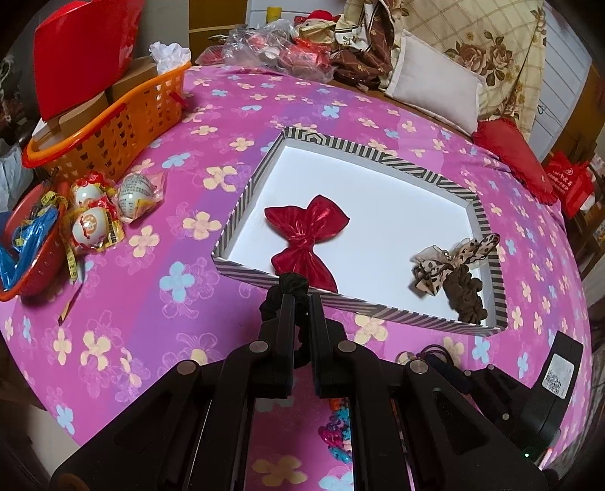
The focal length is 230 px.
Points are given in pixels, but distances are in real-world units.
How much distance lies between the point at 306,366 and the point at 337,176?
23.9cm

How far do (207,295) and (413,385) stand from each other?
0.189m

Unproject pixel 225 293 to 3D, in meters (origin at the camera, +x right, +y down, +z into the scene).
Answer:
(-0.068, 0.043, 0.205)

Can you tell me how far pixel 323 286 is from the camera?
0.672ft

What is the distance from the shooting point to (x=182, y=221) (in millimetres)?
241

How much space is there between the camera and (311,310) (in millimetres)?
106

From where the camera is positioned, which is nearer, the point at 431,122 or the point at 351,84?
the point at 431,122

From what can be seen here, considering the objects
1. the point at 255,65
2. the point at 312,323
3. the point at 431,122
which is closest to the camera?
the point at 312,323

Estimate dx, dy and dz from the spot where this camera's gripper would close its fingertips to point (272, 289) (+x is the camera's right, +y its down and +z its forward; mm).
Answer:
(-16, -10, 5)

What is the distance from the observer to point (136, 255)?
21.0 centimetres

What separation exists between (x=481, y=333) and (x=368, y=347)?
0.147 meters

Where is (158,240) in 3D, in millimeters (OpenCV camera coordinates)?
(-155, -7, 224)

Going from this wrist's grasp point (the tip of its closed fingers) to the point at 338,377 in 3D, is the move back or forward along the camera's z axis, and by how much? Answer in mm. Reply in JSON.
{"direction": "back", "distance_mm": 62}

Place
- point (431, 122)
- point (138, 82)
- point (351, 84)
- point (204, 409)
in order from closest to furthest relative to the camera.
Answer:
1. point (204, 409)
2. point (138, 82)
3. point (431, 122)
4. point (351, 84)

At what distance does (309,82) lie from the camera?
53.8cm

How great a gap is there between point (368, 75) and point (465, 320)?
78.8 cm

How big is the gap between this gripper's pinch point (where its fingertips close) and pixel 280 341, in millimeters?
49

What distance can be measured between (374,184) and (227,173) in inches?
7.85

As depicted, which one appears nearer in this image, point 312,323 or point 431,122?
point 312,323

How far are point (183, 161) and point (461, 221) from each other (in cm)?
43.0

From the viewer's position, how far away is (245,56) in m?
0.528

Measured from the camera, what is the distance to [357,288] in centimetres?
22.3

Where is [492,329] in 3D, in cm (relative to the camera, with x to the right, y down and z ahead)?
(20.8, 8.9, 17.5)

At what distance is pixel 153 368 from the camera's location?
0.156 metres

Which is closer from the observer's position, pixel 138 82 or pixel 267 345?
pixel 267 345

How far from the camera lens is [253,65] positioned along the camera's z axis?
55.4 cm

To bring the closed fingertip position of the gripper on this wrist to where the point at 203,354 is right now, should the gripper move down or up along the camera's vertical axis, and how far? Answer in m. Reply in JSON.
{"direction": "down", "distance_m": 0.057}
